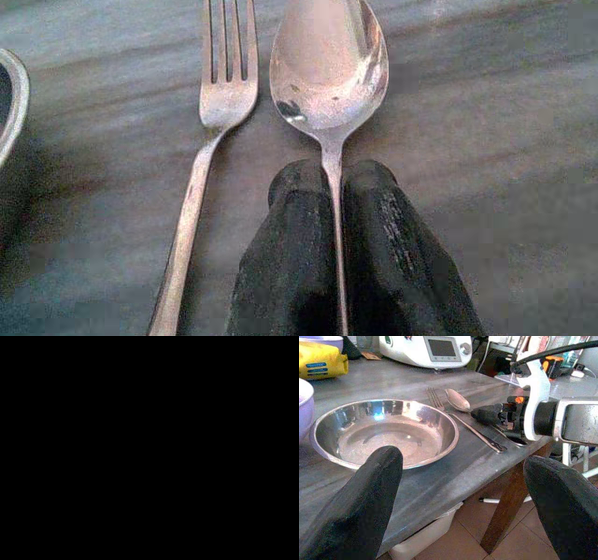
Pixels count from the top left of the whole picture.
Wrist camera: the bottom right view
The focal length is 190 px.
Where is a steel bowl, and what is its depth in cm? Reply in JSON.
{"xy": [388, 431], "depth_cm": 25.3}
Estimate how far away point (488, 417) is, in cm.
30.0
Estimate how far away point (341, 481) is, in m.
0.18
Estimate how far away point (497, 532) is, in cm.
73.7
